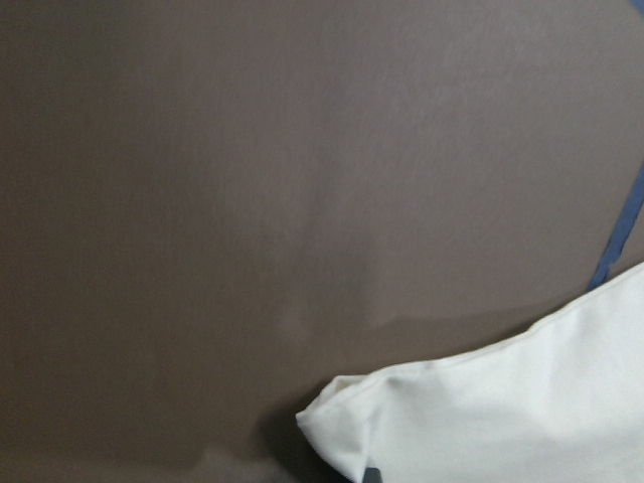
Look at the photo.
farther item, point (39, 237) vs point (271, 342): Point (271, 342)
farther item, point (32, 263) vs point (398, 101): Point (398, 101)
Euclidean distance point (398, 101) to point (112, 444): 14.3 cm
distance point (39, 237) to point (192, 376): 6.0 cm
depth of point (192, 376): 14.5 cm
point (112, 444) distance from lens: 13.9 cm
